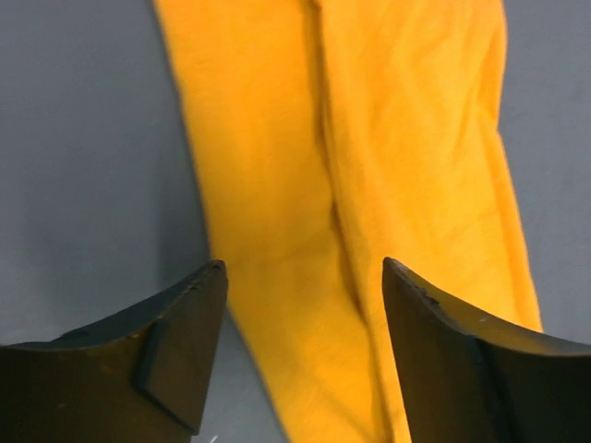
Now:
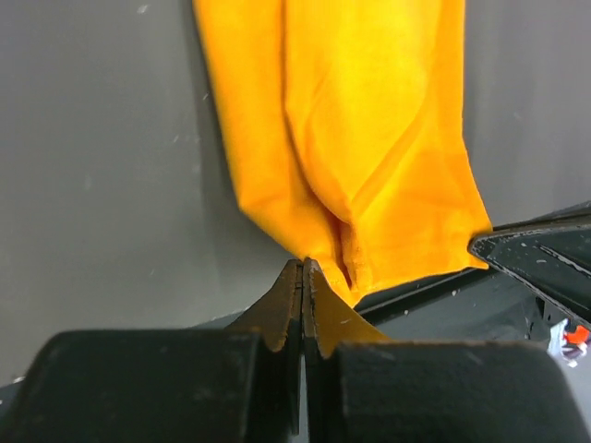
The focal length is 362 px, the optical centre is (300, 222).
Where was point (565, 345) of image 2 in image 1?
out of view
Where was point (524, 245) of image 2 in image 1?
out of view
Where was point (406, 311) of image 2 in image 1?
out of view
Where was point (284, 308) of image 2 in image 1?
on the gripper
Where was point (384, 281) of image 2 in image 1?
out of view
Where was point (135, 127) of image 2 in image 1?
out of view
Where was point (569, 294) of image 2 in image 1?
out of view
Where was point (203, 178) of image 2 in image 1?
out of view
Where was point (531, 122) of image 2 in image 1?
out of view
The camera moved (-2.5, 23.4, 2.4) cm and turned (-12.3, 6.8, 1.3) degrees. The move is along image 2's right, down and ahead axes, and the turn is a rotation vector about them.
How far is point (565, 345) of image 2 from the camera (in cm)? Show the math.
Match in image 1: out of view, so can't triangulate
Depth by eye ~ 40.5 cm
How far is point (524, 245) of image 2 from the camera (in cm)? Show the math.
Match in image 1: out of view, so can't triangulate
Depth by eye ~ 20.1 cm
